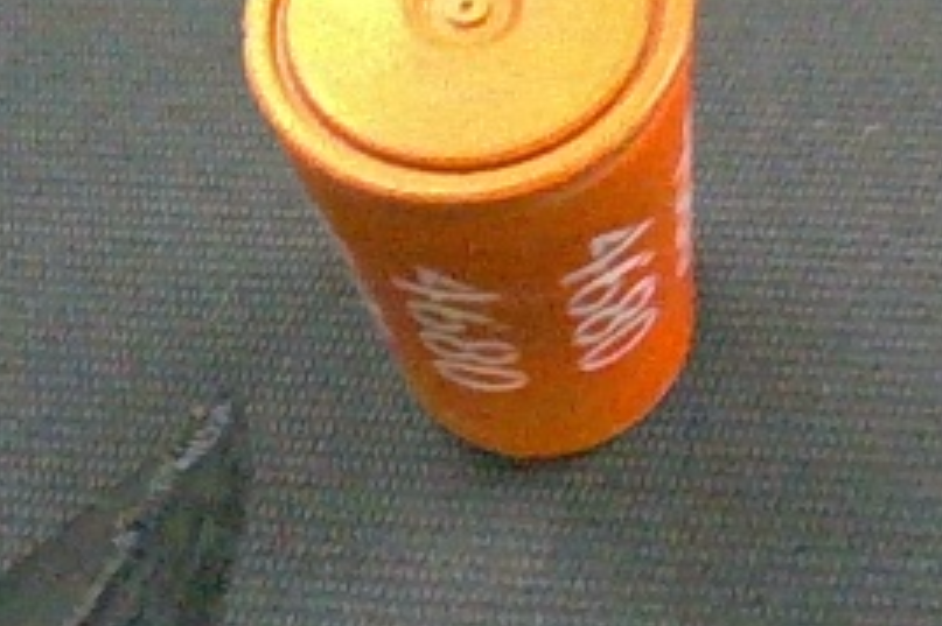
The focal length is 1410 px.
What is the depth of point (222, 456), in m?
0.096
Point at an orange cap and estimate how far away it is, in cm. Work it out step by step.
Position in the image: (467, 47)
Edge pixels: (341, 240), (689, 53)
Size in the image = sqrt((689 - 341)**2 + (240 - 53)**2) = 395 px
Physical size ~ 4.1 cm
Depth = focal length * physical size / size in the image = 1410 * 4.1 / 395 = 14.6 cm
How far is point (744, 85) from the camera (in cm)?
23.4
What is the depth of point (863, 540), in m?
0.196
